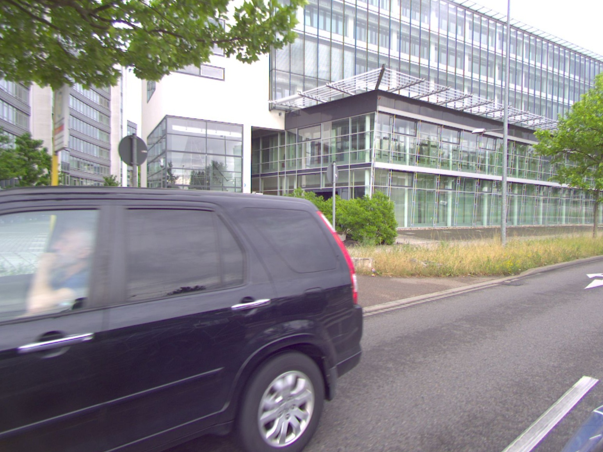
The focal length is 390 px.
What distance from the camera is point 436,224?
2955cm

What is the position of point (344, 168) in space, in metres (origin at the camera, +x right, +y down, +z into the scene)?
(3.04, -3.90, 27.14)

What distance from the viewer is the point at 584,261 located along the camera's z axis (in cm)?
1475

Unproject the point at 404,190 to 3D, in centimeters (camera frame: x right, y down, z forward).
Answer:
(762, -255, 2879)

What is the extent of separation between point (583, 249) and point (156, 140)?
27622 mm

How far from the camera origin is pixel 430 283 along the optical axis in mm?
9091

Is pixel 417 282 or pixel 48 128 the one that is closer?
pixel 417 282

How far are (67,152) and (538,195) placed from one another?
218 ft

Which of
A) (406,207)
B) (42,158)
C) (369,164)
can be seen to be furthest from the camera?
(42,158)

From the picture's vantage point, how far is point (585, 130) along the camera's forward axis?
21.4 metres

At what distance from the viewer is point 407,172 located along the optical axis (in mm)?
28349

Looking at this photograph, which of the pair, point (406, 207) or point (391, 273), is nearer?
point (391, 273)

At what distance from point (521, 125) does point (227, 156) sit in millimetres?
26207

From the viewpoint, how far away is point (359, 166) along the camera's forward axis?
26263 mm

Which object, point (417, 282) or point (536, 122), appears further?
point (536, 122)

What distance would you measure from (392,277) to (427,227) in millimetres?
19914

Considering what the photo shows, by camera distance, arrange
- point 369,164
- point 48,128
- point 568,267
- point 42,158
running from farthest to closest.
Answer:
1. point 48,128
2. point 42,158
3. point 369,164
4. point 568,267

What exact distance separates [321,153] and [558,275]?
1963 cm

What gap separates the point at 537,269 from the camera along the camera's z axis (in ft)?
38.6

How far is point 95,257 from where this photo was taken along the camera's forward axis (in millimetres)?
2063

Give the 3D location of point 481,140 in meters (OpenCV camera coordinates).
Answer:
(14.76, -6.78, 32.02)

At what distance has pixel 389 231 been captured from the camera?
61.7 feet

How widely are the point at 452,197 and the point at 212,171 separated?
20.3m
